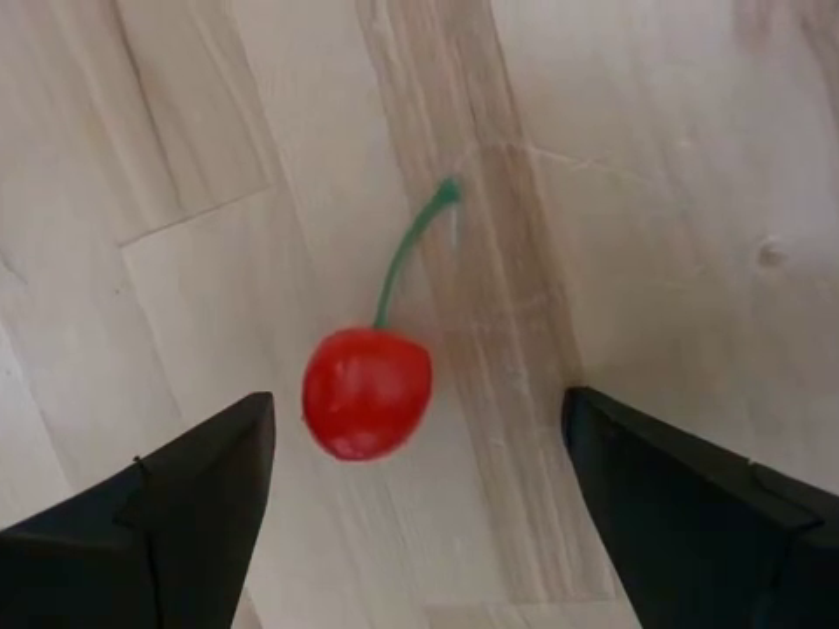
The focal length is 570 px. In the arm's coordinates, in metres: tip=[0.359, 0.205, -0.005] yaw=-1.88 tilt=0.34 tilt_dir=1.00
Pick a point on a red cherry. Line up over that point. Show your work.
Red cherry: at (364, 392)
Spot straight below the gripper: (420, 413)
Error right in the picture ~ -0.007 m
Error up in the picture ~ 0.008 m
Picture right, in the arm's axes = (cos(yaw), sin(yaw)) = (cos(-1.88), sin(-1.88)) = (-0.304, -0.953)
Picture up, in the arm's axes = (-sin(yaw), cos(yaw)) = (0.953, -0.304)
Move = error right * picture right + error up * picture up = -0.007 * (-0.304, -0.953) + 0.008 * (0.953, -0.304) = (0.010, 0.004) m
Target = tip + move = (0.359, 0.205) + (0.010, 0.004) = (0.369, 0.209) m
Distance to move = sqrt(0.010**2 + 0.004**2) = 0.011 m
Lined up already (within 0.02 m)? 0.011 < 0.02, so yes
